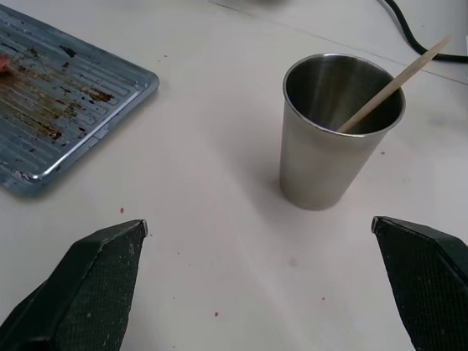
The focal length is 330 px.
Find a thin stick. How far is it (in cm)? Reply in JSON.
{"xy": [420, 63], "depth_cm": 18.4}
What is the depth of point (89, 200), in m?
0.240
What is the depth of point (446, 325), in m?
0.068
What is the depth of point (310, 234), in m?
0.232
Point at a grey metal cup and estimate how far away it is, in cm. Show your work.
Pixel: (327, 87)
Edge pixels: (340, 199), (345, 56)
Size in the image = √((345 - 340)² + (199 - 56)²) = 143 px
True size ≈ 9.4 cm
Depth = focal length × true size / size in the image = 330 × 9.4 / 143 = 21.7 cm
